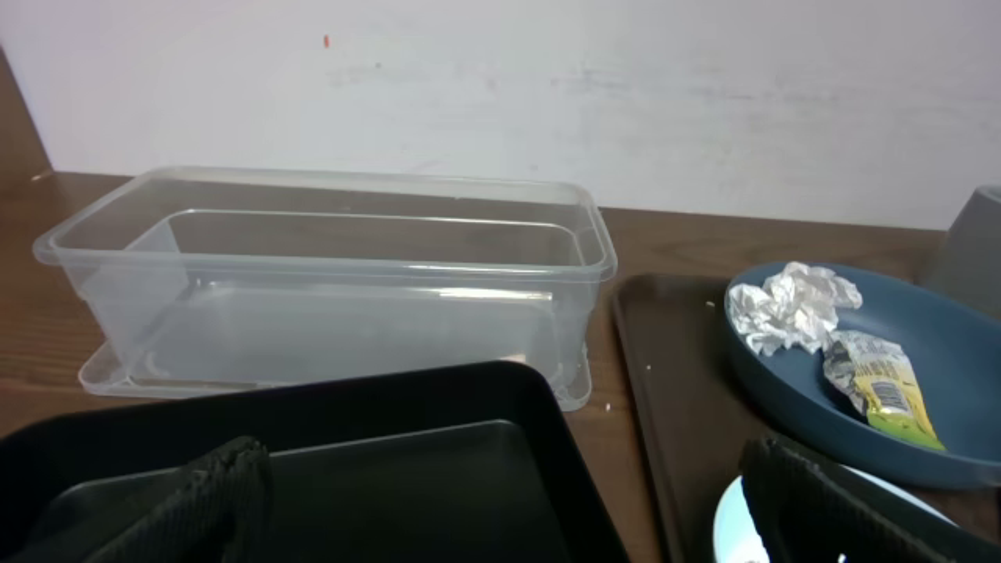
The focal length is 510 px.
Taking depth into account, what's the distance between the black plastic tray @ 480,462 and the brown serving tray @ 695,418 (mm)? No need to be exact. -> 143
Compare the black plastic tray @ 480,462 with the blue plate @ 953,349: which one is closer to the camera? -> black plastic tray
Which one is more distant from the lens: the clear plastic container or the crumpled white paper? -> crumpled white paper
